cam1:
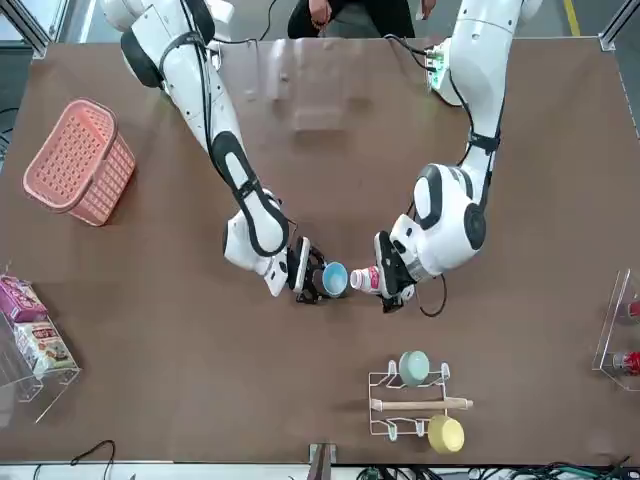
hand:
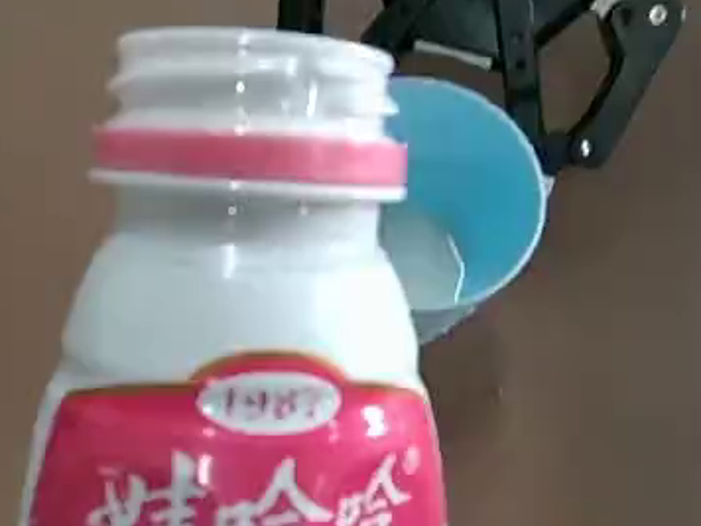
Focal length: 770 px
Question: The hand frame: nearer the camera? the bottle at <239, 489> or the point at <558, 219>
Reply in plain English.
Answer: The bottle at <239, 489> is the nearer one.

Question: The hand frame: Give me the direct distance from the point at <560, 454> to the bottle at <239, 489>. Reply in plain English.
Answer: About 23.7 centimetres apart.

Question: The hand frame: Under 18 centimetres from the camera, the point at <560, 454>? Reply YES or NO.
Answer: NO

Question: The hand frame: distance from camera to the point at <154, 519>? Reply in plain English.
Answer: It's roughly 7.3 centimetres from the lens.

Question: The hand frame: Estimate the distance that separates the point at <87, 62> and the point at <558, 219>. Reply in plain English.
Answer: That's roughly 21.4 centimetres.

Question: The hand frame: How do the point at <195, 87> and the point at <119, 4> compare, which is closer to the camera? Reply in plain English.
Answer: the point at <195, 87>

